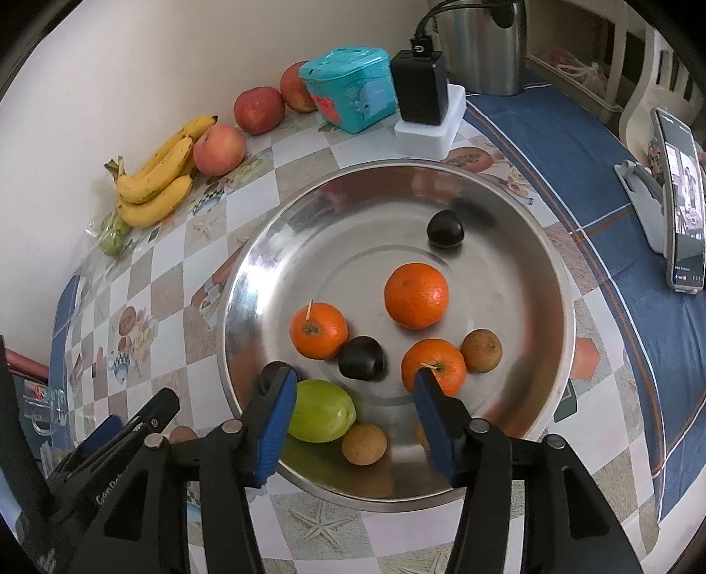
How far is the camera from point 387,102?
25.1cm

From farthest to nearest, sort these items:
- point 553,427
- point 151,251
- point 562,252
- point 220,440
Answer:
point 151,251 > point 562,252 > point 553,427 > point 220,440

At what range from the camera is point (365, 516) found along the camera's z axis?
0.131m

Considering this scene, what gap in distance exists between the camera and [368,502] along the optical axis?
0.110 meters

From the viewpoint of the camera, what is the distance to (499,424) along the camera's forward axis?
12.5 centimetres

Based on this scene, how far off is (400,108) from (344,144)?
0.270ft

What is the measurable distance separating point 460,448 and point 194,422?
0.225 meters

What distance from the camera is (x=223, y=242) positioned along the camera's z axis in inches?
10.11

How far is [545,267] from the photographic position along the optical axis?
136 millimetres

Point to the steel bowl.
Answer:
(246, 264)

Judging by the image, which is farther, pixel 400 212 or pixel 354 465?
pixel 400 212

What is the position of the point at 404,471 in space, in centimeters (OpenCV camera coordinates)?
(3.0, 10.6, 13.0)

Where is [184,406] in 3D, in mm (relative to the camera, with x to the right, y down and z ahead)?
(-157, 107, 200)

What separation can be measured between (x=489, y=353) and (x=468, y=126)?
0.234 metres

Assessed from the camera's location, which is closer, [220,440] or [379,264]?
[220,440]

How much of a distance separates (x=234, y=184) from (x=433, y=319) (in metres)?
0.275

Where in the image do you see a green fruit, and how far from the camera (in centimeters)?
(325, 416), 13.7 centimeters

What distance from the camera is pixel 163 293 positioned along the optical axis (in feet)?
0.854

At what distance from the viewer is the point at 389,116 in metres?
0.271
